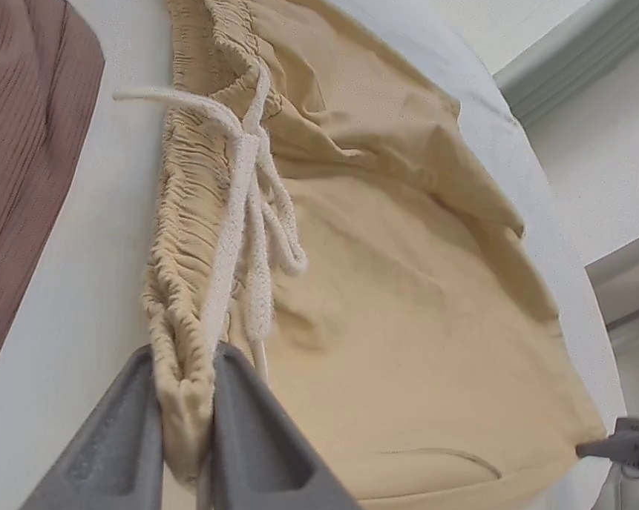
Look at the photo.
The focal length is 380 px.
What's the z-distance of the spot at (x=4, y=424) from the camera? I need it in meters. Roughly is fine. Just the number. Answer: 0.09
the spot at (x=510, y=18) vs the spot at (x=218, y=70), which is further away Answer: spot at (x=510, y=18)
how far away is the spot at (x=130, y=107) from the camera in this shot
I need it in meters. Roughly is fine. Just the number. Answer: 0.16
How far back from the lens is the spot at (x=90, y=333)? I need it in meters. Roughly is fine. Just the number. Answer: 0.12
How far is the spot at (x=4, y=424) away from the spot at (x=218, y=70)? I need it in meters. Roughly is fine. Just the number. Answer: 0.17
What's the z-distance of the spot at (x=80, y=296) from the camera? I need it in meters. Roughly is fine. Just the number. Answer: 0.13
